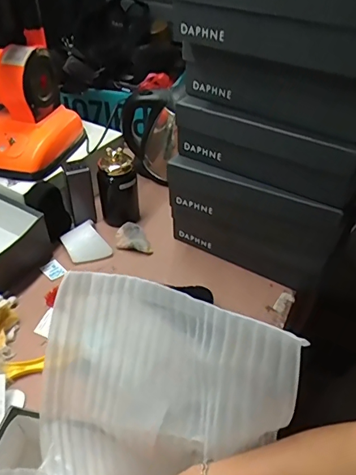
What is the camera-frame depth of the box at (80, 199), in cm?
89.0
